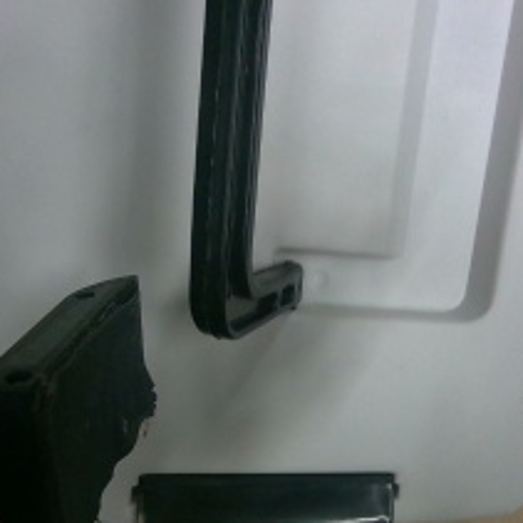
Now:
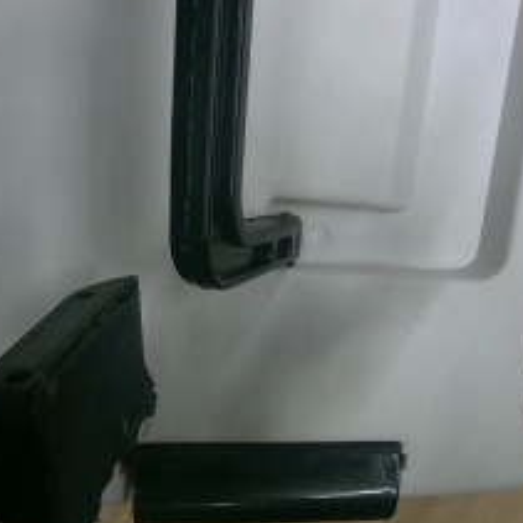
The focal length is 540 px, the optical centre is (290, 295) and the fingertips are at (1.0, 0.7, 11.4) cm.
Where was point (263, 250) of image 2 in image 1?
[269, 299]
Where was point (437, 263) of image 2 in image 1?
[429, 305]
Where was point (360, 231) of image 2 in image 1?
[357, 278]
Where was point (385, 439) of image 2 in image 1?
[380, 470]
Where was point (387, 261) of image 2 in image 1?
[382, 304]
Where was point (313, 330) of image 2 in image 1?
[312, 369]
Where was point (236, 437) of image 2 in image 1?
[240, 468]
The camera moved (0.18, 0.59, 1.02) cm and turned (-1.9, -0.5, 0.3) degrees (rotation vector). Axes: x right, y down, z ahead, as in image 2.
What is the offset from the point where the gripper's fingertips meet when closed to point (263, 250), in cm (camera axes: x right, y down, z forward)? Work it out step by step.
In image 1: (269, 299)
Lens distortion: small
Corrected for the turn = (269, 299) rotated by (1.9, 0.5, -0.3) degrees = (274, 281)
Parallax in y = 281 − 250 = 31 px
Pixels from centre = 281 − 295 = -14 px
Depth = (focal length × move down − pixels from centre × move ahead) ÷ parallax = (540 × 0.59 − (-14) × 1.02) ÷ 31 = (318.6 − (-14.28)) ÷ 31 = 332.88 ÷ 31 = 10.7 cm
Right of the camera = (x − centre x) × depth ÷ focal length = (263 − 290) × 10.7 ÷ 540 = -0.5 cm
Down from the camera = (y − centre y) × depth ÷ focal length = (250 − 295) × 10.7 ÷ 540 = -0.9 cm
From the fingertips = (right, down, depth) − fingertips = (-0.5, -0.9, 10.7) − (1.0, 0.7, 11.4) = (-1.5, -1.6, -0.7) cm
Between the fingers? maybe
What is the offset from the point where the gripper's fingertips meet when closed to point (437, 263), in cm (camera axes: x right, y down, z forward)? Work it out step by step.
In image 1: (429, 305)
Lens distortion: small
Corrected for the turn = (429, 305) rotated by (1.9, 0.5, -0.3) degrees = (434, 286)
Parallax in y = 286 − 263 = 23 px
Pixels from centre = 286 − 295 = -9 px
Depth = (focal length × move down − pixels from centre × move ahead) ÷ parallax = (540 × 0.59 − (-9) × 1.02) ÷ 23 = (318.6 − (-9.18)) ÷ 23 = 327.78 ÷ 23 = 14.3 cm
Right of the camera = (x − centre x) × depth ÷ focal length = (437 − 290) × 14.3 ÷ 540 = 3.9 cm
Down from the camera = (y − centre y) × depth ÷ focal length = (263 − 295) × 14.3 ÷ 540 = -0.8 cm
From the fingertips = (right, down, depth) − fingertips = (3.9, -0.8, 14.3) − (1.0, 0.7, 11.4) = (2.9, -1.5, 2.9) cm
Between the fingers? no
